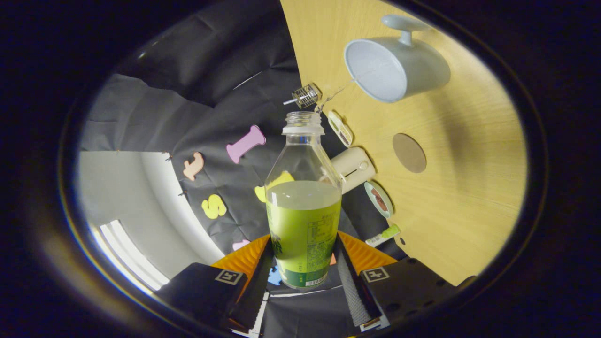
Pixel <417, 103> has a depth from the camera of 0.18 m.
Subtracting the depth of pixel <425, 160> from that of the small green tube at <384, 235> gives 0.29 m.
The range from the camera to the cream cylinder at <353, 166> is 0.50 m.
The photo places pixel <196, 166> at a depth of 0.98 m.
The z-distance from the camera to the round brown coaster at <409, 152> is 0.31 m.
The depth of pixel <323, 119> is 0.79 m.
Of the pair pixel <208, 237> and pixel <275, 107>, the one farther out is pixel <208, 237>.
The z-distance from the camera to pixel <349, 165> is 0.50 m.
